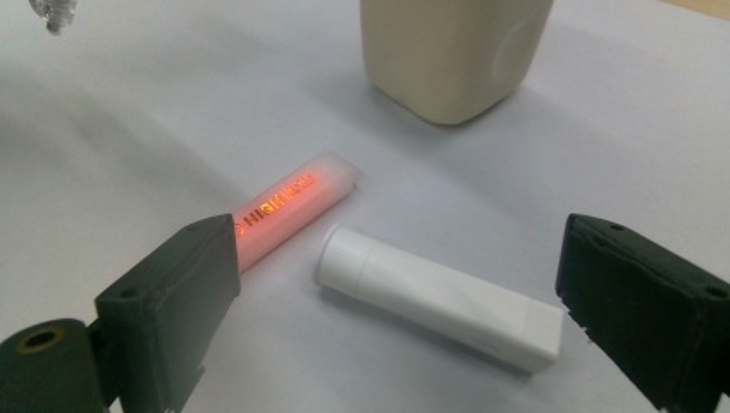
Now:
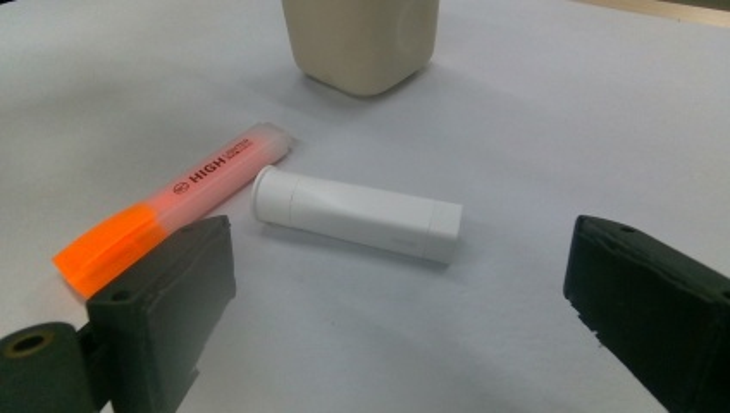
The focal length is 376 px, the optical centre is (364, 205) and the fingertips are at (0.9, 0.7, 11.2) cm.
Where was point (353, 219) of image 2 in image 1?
[431, 308]
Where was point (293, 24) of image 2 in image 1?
[370, 34]
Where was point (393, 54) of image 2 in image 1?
[484, 83]
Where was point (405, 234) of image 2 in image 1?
[491, 338]
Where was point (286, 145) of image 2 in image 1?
[352, 182]
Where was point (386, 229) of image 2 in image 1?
[468, 327]
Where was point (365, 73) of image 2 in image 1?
[449, 101]
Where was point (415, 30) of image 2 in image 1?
[514, 56]
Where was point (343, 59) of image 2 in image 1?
[425, 84]
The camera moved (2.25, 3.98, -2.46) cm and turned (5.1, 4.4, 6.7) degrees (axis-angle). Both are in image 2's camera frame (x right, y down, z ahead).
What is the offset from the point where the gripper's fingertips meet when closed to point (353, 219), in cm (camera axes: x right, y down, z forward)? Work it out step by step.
Same point in image 1: (431, 308)
Lens distortion: small
With the camera's turn undone = (431, 308) rotated by (-5.1, -4.4, -6.7) degrees = (417, 336)
Shift in y = 336 - 219 = 117 px
Pixels from centre = 336 - 205 = 131 px
Depth = (focal length · move down - pixels from centre · move ahead) / shift = (376 · 3.98 - 131 · (-2.46)) / 117 = (1496.48 - (-322.26)) / 117 = 1818.74 / 117 = 15.5 cm
Right of the camera = (x - centre x) · depth / focal length = (353 - 364) · 15.5 / 376 = -0.5 cm
Down from the camera = (y - centre y) · depth / focal length = (219 - 205) · 15.5 / 376 = 0.6 cm
Offset = (right, down, depth) - fingertips = (-0.5, 0.6, 15.5) - (0.9, 0.7, 11.2) = (-1.4, -0.1, 4.3) cm
Is that point where the fingertips would close? no
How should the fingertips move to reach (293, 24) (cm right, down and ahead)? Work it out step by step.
Same point in image 1: (370, 34)
Lens distortion: small
With the camera's turn undone = (370, 34) rotated by (-5.1, -4.4, -6.7) degrees = (324, 74)
Shift in y = 74 - 24 = 50 px
Pixels from centre = 74 - 205 = -131 px
Depth = (focal length · move down - pixels from centre · move ahead) / shift = (376 · 3.98 - (-131) · (-2.46)) / 50 = (1496.48 - 322.26) / 50 = 1174.22 / 50 = 23.5 cm
Right of the camera = (x - centre x) · depth / focal length = (293 - 364) · 23.5 / 376 = -4.4 cm
Down from the camera = (y - centre y) · depth / focal length = (24 - 205) · 23.5 / 376 = -11.3 cm
Offset = (right, down, depth) - fingertips = (-4.4, -11.3, 23.5) - (0.9, 0.7, 11.2) = (-5.3, -12.0, 12.3) cm
Is that point where the fingertips would close? no
